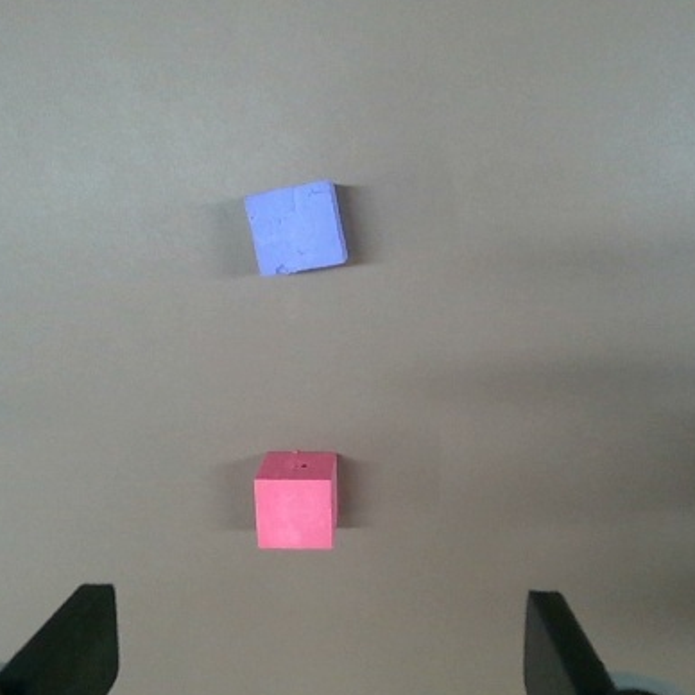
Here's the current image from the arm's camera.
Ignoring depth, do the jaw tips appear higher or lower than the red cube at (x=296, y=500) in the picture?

The jaw tips are lower in the picture.

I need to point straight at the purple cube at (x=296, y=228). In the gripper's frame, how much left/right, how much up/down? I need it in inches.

Move the gripper 1.6 inches left and 5.2 inches up.

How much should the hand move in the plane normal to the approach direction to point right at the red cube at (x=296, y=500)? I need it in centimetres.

Aligning the claw with the red cube at (x=296, y=500) in gripper coordinates takes 4.4 centimetres left and 7.4 centimetres down.

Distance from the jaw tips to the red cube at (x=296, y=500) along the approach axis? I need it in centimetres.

Approx. 37.1 centimetres.

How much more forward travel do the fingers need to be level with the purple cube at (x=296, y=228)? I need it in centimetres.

Something like 34.3 centimetres.

